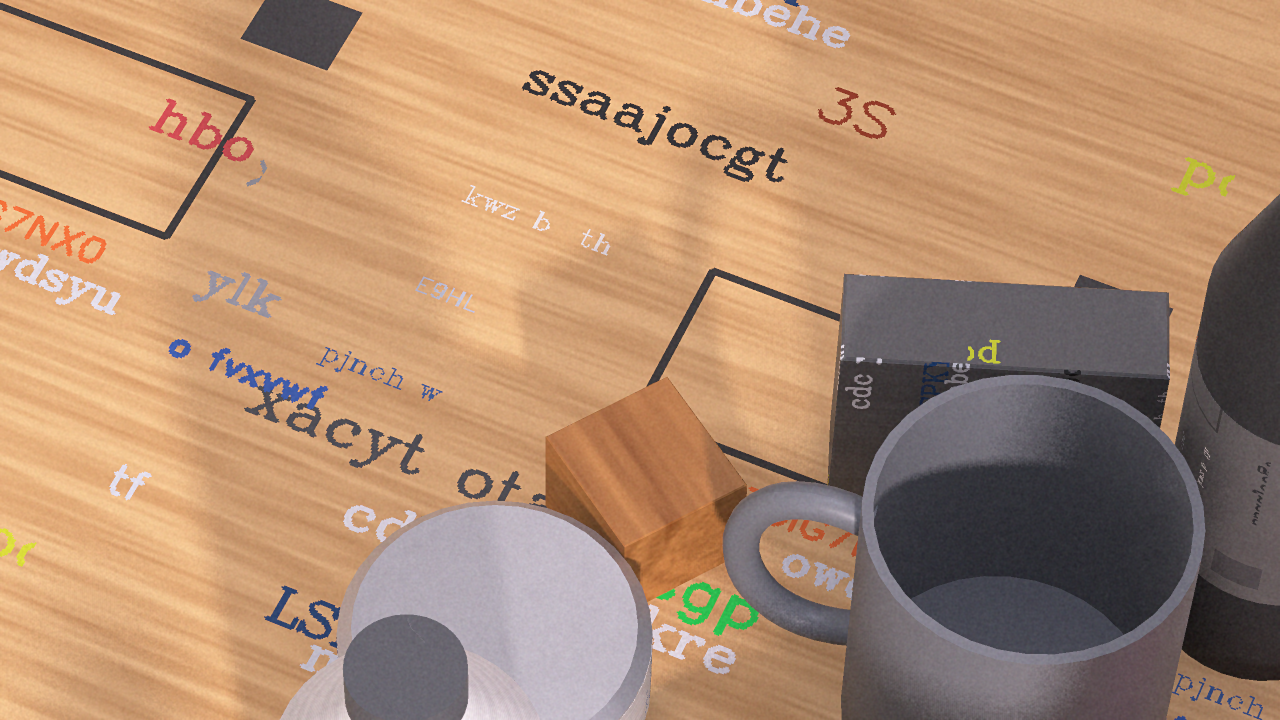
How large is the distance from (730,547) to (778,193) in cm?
17.1

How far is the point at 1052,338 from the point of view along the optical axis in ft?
4.152

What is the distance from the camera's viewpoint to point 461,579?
1266mm

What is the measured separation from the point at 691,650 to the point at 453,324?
128mm

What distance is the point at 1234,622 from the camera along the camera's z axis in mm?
1272

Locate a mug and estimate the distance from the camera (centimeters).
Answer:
(1000,559), 129.9 centimeters

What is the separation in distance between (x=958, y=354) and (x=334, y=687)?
21.3cm

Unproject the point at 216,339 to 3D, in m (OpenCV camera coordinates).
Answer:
(-0.122, -0.006, 1.351)

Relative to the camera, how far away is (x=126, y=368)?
1.345 m

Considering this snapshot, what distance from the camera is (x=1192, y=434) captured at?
1230 millimetres

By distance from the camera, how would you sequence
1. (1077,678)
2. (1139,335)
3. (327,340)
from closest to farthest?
1. (1077,678)
2. (1139,335)
3. (327,340)

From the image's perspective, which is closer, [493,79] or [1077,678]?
[1077,678]

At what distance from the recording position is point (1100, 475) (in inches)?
49.26

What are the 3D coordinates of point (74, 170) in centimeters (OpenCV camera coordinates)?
(-16.7, -5.6, 138.4)

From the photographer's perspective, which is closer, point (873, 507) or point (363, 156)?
point (873, 507)

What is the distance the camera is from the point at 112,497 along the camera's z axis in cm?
132.0

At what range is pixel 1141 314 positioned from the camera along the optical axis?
1.271m

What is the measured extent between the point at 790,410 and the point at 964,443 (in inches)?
4.13
